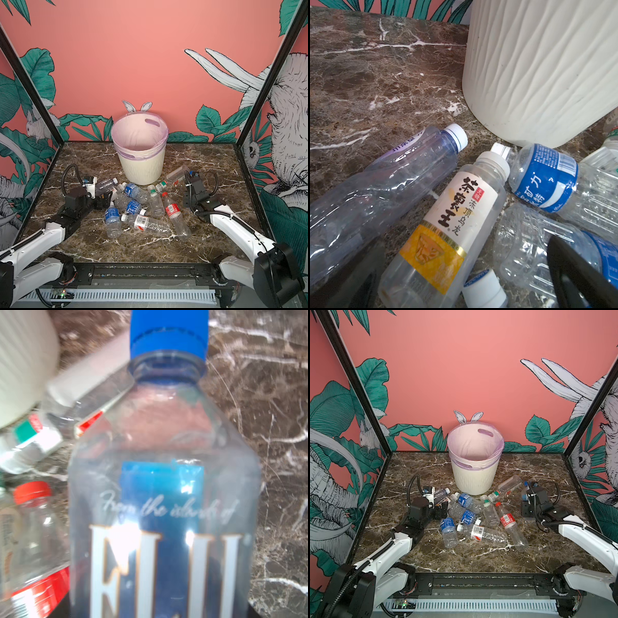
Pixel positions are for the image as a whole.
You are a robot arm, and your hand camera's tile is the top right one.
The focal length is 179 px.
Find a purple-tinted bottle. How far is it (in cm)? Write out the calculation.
Location: (369, 198)
Edge pixels: (349, 177), (390, 227)
Size in pixels = √((390 - 349)² + (227 - 177)²) = 65 px
Real size ≈ 5.5 cm
Distance from the camera = focal length · real size / size in pixels = 179 · 5.5 / 65 = 15.1 cm
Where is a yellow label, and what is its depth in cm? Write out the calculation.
Location: (434, 257)
Edge pixels: (410, 235), (456, 275)
Size in pixels = √((456 - 410)² + (275 - 235)²) = 61 px
Real size ≈ 4.4 cm
Distance from the camera = focal length · real size / size in pixels = 179 · 4.4 / 61 = 12.9 cm
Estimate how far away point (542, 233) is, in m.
0.150
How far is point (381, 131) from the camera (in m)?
0.238
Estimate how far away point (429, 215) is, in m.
0.155
